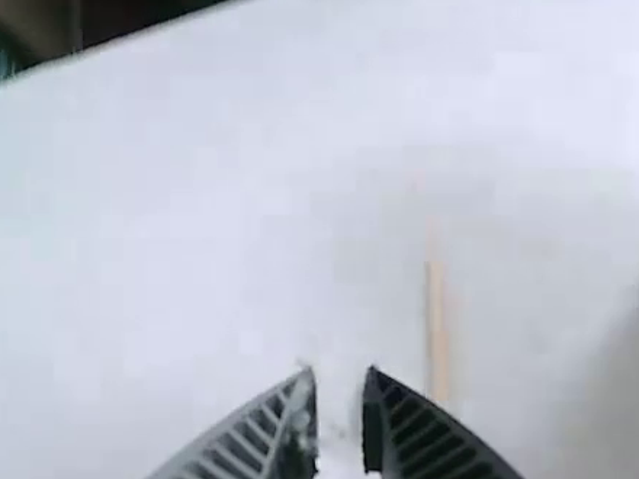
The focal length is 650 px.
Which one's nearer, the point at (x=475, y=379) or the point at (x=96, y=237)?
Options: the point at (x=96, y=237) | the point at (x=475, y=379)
the point at (x=475, y=379)
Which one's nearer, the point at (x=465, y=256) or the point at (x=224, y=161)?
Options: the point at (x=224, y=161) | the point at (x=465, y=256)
the point at (x=465, y=256)
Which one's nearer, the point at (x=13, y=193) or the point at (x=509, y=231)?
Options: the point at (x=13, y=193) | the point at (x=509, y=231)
the point at (x=509, y=231)
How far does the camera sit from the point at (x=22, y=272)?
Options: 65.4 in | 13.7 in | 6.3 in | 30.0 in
13.7 in
